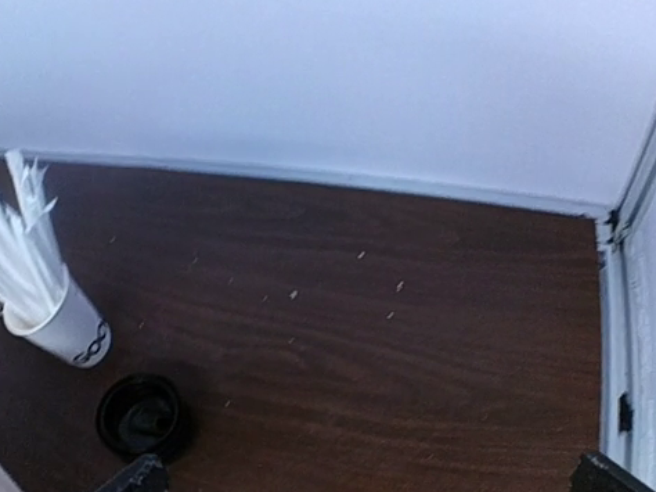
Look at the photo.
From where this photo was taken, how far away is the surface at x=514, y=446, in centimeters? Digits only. 36.8
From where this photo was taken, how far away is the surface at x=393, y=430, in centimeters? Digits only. 39.9
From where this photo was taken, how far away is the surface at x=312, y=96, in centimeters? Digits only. 53.1
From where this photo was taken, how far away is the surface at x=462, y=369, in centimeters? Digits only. 42.2
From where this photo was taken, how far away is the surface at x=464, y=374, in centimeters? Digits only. 41.8
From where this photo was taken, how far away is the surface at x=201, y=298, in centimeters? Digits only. 52.0
